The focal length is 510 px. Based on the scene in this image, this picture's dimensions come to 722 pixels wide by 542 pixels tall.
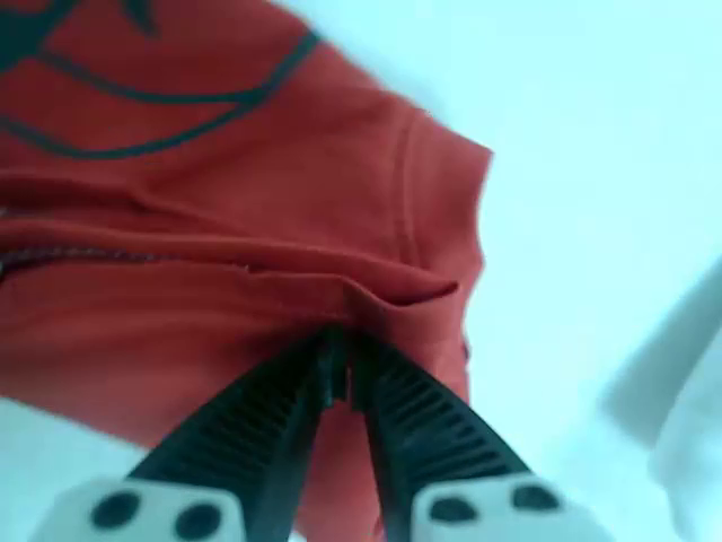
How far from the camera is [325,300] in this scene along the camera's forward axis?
134mm

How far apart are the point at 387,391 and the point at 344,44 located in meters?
0.088

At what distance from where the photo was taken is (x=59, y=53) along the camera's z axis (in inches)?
4.90

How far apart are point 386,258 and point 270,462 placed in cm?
6.4

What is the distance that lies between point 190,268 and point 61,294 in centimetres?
3.3

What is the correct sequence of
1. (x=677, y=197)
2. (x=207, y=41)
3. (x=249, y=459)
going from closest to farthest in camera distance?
1. (x=249, y=459)
2. (x=207, y=41)
3. (x=677, y=197)

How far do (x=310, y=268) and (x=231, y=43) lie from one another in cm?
5.8

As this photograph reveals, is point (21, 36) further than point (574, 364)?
No

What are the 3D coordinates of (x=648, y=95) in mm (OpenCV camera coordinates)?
(75, -48, 138)

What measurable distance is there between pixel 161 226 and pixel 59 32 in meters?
0.053

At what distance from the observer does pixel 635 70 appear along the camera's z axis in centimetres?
13.7

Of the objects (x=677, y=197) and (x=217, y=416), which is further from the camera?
(x=677, y=197)

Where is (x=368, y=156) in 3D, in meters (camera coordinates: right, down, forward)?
(-0.001, -0.029, 0.129)

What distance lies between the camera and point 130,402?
0.445ft

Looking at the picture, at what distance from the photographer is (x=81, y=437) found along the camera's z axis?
0.490ft

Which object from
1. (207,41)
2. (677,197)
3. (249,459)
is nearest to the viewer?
(249,459)

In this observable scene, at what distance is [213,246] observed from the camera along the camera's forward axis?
13.0 centimetres

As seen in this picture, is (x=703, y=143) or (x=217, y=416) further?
(x=703, y=143)

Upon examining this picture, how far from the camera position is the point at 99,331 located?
0.432 feet

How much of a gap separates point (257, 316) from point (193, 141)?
0.047m

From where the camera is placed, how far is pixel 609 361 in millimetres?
155

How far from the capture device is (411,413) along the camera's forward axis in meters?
0.098

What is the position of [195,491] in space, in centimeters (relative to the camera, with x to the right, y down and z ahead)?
(-2.6, 3.3, 7.6)
